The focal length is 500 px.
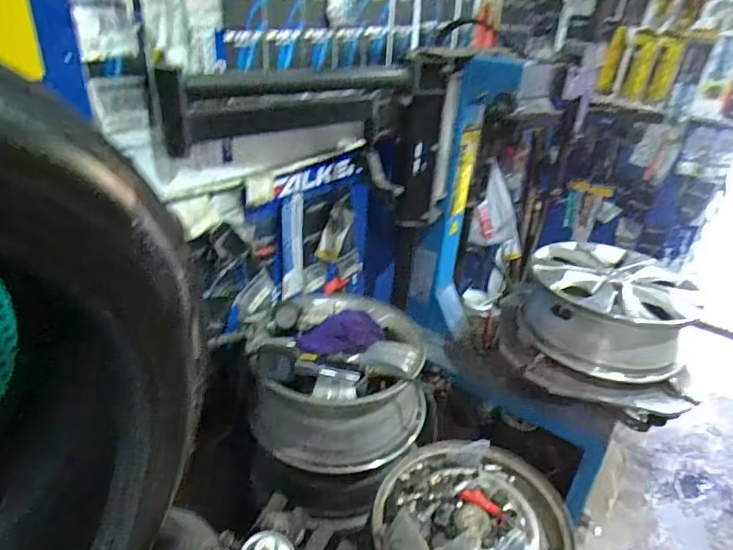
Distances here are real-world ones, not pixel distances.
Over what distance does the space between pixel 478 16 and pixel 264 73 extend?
0.851m

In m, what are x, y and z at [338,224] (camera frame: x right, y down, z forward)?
(-0.077, -0.141, 1.386)

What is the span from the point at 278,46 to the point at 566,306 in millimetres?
924

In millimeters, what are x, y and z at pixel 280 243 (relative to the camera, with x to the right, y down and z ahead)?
(-217, -80, 1261)

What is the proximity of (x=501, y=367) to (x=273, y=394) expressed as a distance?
0.956 metres

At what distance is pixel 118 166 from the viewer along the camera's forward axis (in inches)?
17.19

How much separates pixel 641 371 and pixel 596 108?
1312 millimetres

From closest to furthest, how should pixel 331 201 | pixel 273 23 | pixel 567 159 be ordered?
1. pixel 273 23
2. pixel 331 201
3. pixel 567 159

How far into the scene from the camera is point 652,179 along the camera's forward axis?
2.189 m

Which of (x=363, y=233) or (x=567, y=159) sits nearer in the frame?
(x=363, y=233)

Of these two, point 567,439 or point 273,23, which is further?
point 567,439

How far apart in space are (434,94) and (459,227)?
1.697 ft

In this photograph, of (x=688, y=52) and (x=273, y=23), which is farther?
(x=688, y=52)

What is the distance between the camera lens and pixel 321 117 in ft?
3.984

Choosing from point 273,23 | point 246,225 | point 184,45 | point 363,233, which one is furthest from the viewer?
point 363,233

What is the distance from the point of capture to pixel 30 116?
0.360 metres

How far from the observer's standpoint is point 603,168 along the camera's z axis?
2.293 m

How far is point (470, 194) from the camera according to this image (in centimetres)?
166.0

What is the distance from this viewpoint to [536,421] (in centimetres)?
152.0

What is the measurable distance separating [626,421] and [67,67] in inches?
60.89

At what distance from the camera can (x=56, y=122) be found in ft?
1.252

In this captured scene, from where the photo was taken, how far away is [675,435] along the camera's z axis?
6.889 feet

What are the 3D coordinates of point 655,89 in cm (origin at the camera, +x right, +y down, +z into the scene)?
(119.0, -76.3, 205.6)
